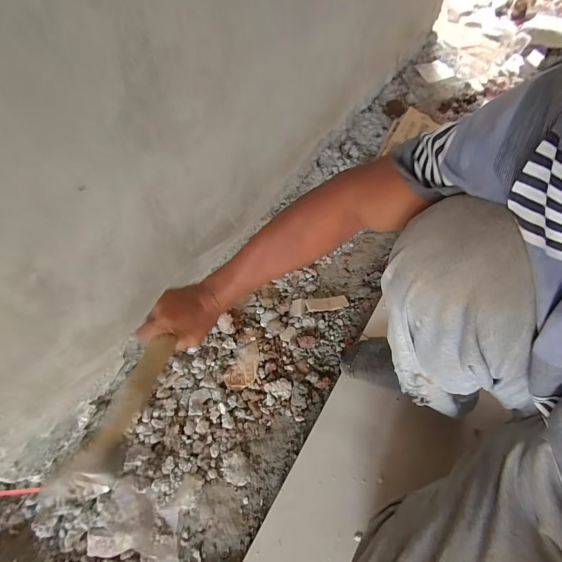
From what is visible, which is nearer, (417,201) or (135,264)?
(417,201)

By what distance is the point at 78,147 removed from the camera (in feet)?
1.110

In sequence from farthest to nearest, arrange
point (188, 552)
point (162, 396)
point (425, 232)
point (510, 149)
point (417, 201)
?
1. point (162, 396)
2. point (188, 552)
3. point (417, 201)
4. point (425, 232)
5. point (510, 149)

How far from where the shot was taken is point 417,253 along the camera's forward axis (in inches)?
9.53

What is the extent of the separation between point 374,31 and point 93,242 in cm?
130.5

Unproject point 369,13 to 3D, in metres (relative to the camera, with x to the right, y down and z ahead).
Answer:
(0.305, -0.897, 1.132)

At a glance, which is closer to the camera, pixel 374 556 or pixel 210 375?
pixel 374 556

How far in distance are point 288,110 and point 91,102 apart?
0.436 metres

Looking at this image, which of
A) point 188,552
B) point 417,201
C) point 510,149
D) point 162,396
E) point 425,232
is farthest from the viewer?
point 162,396

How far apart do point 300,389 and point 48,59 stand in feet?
1.738

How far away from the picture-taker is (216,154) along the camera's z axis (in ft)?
1.800

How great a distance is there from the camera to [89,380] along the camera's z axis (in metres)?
0.492

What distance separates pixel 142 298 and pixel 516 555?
573mm

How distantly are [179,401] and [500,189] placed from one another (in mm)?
565

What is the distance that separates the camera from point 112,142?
0.365 meters

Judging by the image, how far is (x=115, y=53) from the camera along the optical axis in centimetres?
33.6

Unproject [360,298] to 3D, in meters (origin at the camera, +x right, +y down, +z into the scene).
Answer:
(0.182, 0.044, 0.706)

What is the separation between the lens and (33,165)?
31.3cm

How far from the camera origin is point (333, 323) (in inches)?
26.47

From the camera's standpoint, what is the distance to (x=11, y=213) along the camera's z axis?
30.9cm

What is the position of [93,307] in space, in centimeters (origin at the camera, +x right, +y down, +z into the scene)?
(-25.6, 4.0, 44.4)

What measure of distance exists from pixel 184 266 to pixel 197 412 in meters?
0.265
